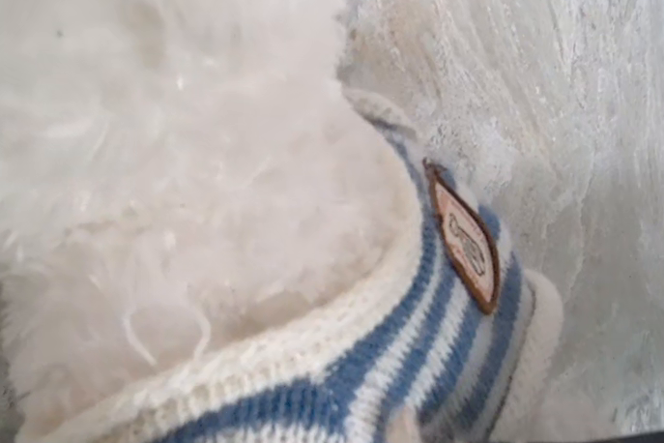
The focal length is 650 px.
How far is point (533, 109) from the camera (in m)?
0.351
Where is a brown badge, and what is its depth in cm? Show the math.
Pixel: (461, 230)
Edge pixels: (431, 163), (496, 304)
Size in pixels = sqrt((496 - 431)**2 + (304 - 163)**2) = 155 px
Real size ~ 3.7 cm
Distance from the camera = focal length * real size / size in pixels = 650 * 3.7 / 155 = 15.5 cm
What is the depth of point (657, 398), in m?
0.373
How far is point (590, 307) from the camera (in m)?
0.346
